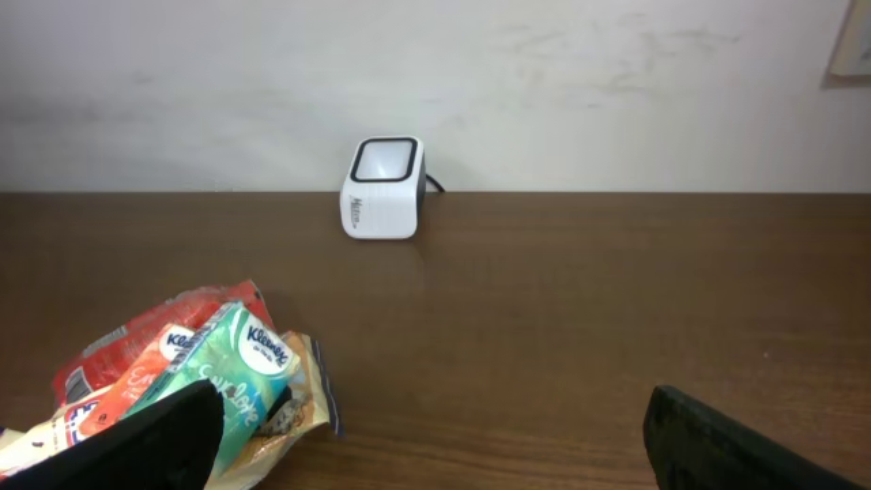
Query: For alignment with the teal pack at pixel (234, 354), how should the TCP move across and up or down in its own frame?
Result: Left 0.105m, down 0.080m.
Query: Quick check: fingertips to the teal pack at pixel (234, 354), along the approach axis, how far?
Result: Approximately 0.115m.
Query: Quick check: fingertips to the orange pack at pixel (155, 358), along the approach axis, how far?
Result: Approximately 0.130m.
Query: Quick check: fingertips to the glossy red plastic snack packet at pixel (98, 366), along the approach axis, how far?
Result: Approximately 0.167m.
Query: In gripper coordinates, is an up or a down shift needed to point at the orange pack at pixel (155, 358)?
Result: Down.
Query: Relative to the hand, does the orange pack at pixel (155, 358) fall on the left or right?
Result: Left.
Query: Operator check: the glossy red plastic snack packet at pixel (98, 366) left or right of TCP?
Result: Left.
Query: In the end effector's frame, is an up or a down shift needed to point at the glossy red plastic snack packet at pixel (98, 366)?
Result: Down.
